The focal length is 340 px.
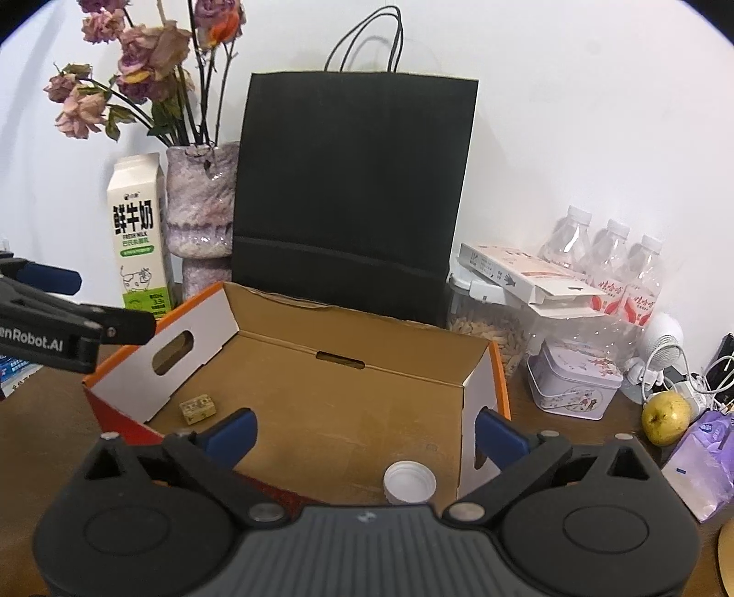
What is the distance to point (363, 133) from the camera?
0.966ft

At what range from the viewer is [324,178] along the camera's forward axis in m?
0.33

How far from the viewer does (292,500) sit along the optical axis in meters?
0.17

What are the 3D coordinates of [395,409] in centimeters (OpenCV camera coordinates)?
(2.7, 7.9, 34.1)

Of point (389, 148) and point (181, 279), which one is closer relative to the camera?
point (389, 148)

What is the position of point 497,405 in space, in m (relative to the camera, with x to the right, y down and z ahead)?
(0.108, 0.062, 0.267)

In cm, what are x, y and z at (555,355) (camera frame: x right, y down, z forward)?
(21.6, 2.8, 35.3)

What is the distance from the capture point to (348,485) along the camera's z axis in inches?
10.14

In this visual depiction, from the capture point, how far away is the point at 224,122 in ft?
1.36

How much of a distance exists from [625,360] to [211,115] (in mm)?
671

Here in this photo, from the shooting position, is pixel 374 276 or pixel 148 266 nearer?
pixel 374 276

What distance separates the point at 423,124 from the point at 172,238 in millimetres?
333

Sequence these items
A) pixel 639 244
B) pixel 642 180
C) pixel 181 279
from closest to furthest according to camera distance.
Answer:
pixel 642 180
pixel 639 244
pixel 181 279

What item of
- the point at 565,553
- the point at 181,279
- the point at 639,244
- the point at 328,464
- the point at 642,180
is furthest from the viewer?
the point at 181,279

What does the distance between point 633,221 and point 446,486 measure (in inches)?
16.49

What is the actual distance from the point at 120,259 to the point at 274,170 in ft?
0.81

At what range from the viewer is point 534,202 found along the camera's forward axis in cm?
38.1

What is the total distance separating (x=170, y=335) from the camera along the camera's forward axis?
306mm

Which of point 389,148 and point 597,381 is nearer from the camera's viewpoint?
point 389,148

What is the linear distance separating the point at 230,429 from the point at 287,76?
14.03 inches

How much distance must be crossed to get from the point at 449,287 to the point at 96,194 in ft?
2.47

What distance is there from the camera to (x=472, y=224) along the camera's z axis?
41.8 centimetres

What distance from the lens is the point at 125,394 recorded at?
245 mm
